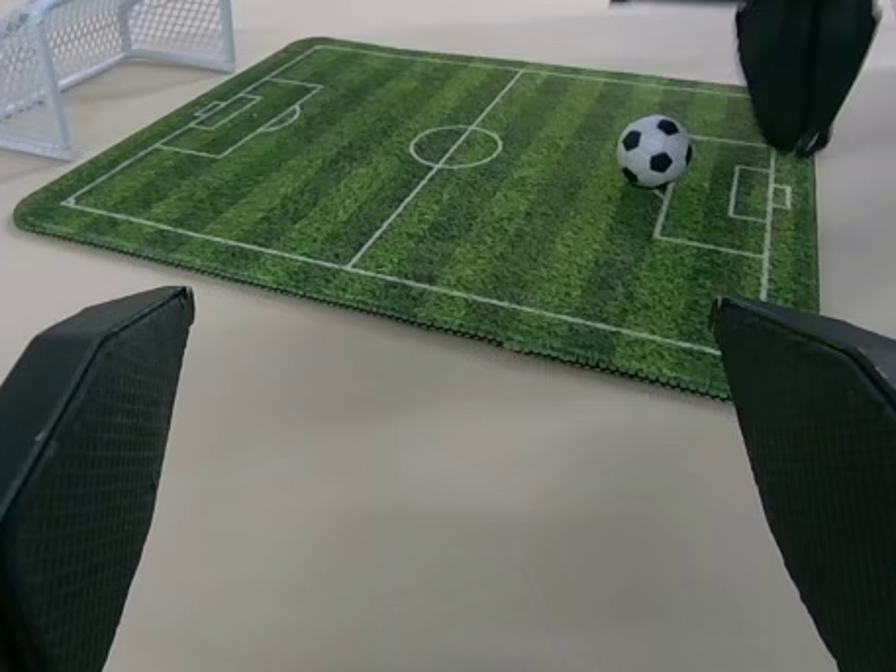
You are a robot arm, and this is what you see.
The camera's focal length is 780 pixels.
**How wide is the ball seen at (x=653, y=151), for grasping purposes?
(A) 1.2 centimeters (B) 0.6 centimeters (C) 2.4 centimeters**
(C)

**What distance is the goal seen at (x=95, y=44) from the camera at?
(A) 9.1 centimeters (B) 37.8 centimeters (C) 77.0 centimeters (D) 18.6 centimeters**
(B)

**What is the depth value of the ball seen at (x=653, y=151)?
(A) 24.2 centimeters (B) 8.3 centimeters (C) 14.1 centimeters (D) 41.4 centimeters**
(A)

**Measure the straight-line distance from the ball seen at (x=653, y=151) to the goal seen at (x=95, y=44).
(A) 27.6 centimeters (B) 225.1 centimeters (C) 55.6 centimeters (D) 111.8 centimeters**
(A)

